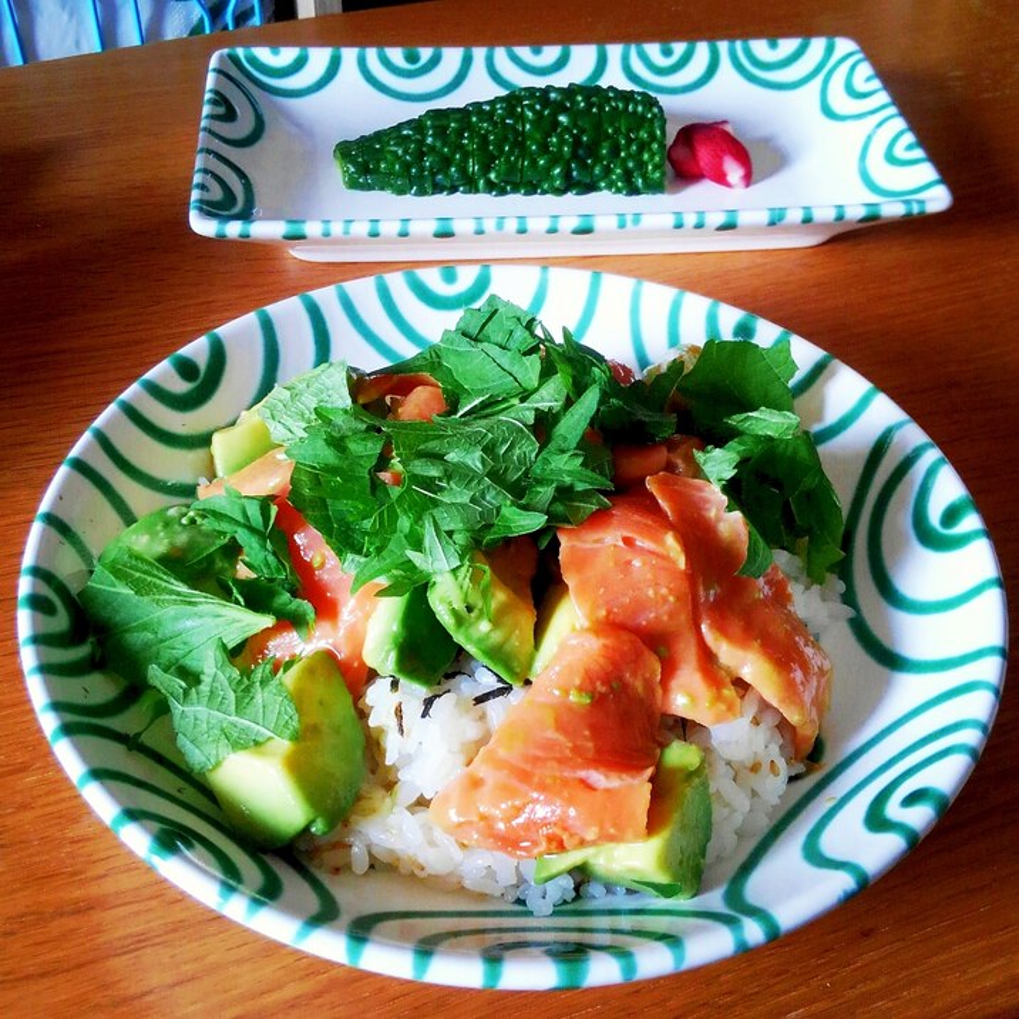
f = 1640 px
Input: Guess how far the avocado slice @ x=298, y=766 is from the lens. Use mm.
Output: Seen from the camera, the avocado slice @ x=298, y=766 lies at a depth of 319 millimetres.
Input: Guess how far the rectangular white plate @ x=737, y=84 is from the lens. Use mm.
Output: Seen from the camera, the rectangular white plate @ x=737, y=84 lies at a depth of 604 millimetres.
Input: Guess how far the green pickled vegetable @ x=518, y=147 is from the lens. Use mm.
Output: Seen from the camera, the green pickled vegetable @ x=518, y=147 lies at a depth of 536 millimetres.
